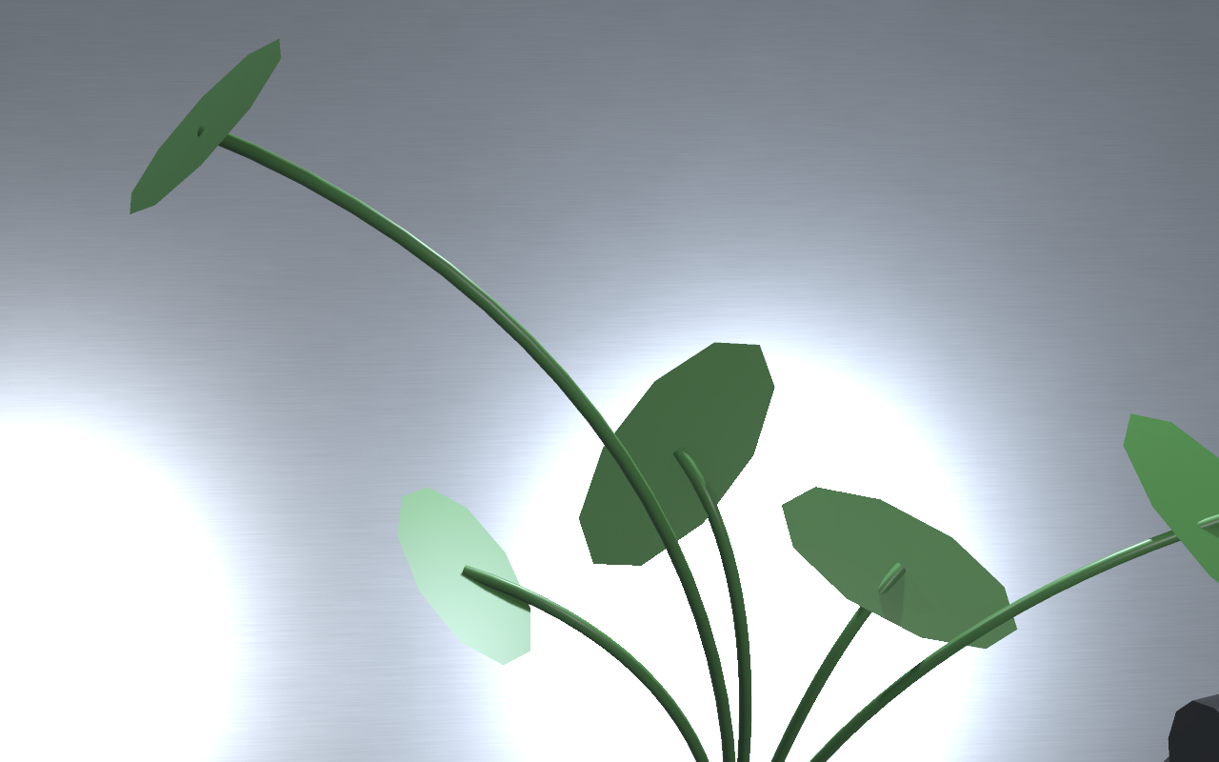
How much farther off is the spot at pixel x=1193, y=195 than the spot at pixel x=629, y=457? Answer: ~55.9 centimetres
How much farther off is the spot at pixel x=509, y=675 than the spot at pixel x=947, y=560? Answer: ~26.0 centimetres
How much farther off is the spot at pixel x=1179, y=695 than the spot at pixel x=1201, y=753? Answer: ~12.6 centimetres
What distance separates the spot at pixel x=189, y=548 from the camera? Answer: ~92.2 centimetres
